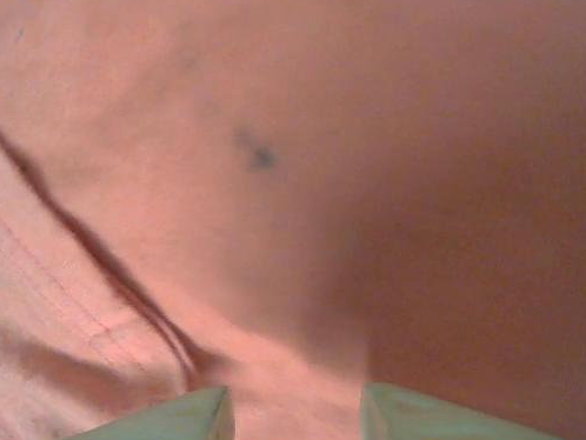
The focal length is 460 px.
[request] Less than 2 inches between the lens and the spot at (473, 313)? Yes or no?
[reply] No
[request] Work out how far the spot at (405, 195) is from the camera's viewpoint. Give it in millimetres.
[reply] 88 millimetres
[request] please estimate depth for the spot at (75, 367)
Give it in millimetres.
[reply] 137 millimetres
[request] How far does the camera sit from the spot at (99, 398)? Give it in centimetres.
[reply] 13.5 centimetres
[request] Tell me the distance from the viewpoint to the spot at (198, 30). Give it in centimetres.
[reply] 9.8 centimetres
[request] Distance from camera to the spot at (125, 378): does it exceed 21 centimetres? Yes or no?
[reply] No
